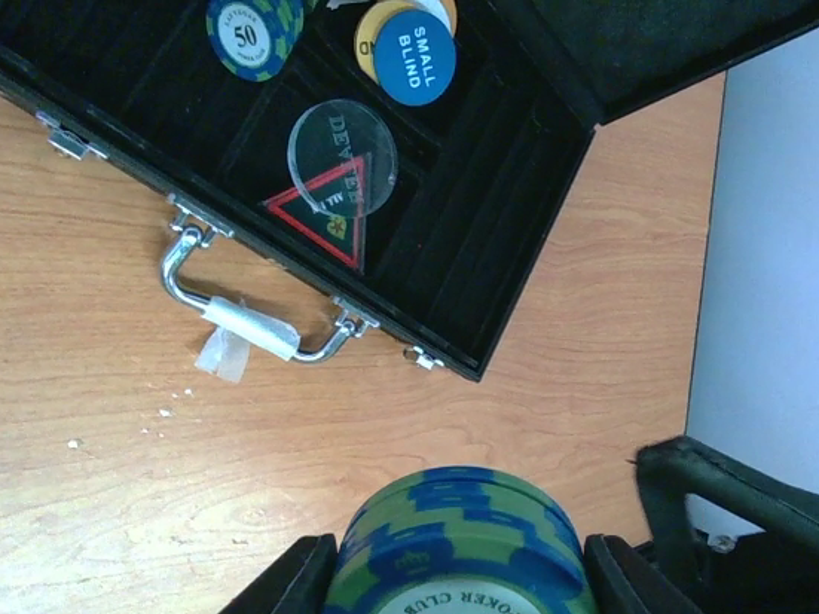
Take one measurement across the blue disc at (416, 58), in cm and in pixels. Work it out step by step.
Real span ≈ 4.7 cm
Opposite edges: (375, 58), (455, 58)
Span in the image = 455 - 375 = 80 px
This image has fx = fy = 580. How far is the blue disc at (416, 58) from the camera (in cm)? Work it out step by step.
Depth = focal length × real span / span in the image = 580 × 4.7 / 80 = 34.1 cm
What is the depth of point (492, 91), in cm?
36.7
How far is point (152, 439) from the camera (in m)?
0.29
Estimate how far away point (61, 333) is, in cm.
26.2
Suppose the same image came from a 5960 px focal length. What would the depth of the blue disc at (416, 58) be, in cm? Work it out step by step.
Depth = focal length × real span / span in the image = 5960 × 4.7 / 80 = 350.1 cm
